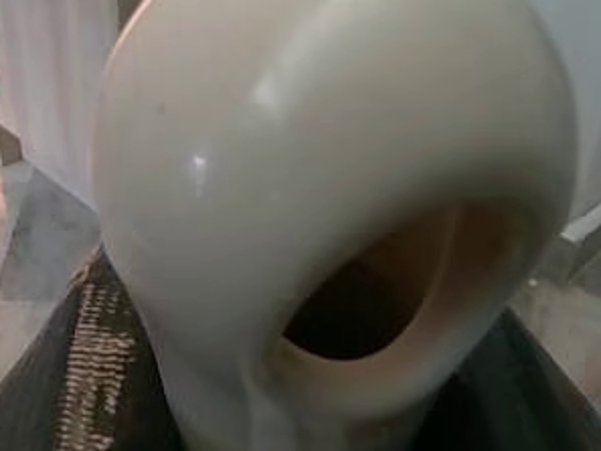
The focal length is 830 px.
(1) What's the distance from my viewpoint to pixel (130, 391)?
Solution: 0.063 metres
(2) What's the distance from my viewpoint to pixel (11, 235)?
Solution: 1.305 metres
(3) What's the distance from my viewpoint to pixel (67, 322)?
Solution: 0.071 metres
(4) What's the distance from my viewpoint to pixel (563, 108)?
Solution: 0.063 metres
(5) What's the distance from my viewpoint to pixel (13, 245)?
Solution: 1.283 metres
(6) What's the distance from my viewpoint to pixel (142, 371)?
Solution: 0.064 metres
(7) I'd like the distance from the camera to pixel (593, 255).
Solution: 1.382 metres
